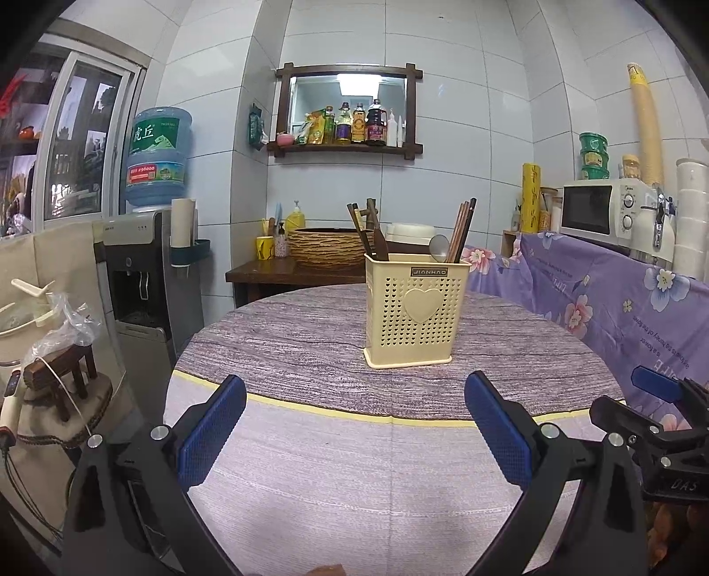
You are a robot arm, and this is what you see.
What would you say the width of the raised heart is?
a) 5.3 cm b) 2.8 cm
a
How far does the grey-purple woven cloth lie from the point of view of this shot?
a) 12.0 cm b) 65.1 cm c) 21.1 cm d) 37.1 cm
c
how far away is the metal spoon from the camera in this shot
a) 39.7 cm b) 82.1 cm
a
